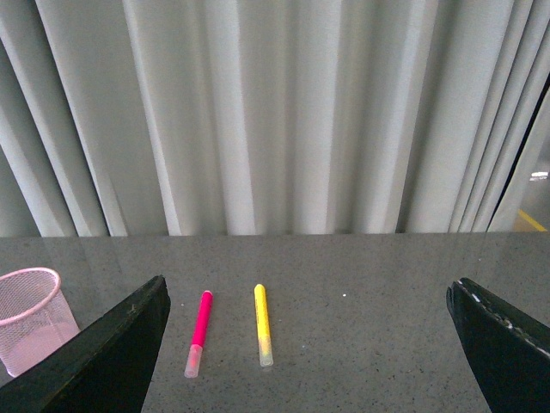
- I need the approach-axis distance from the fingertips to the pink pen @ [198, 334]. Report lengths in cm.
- 22.2 centimetres
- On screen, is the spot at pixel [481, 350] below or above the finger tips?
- below
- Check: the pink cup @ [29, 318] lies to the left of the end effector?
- yes
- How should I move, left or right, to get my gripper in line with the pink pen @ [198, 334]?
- left
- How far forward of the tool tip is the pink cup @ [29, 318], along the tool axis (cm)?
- 17.3 centimetres
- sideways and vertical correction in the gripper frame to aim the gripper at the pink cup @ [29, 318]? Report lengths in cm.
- 26.5 centimetres left / 20.5 centimetres down
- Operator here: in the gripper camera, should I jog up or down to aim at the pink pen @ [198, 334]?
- down
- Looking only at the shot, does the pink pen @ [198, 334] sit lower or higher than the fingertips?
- lower
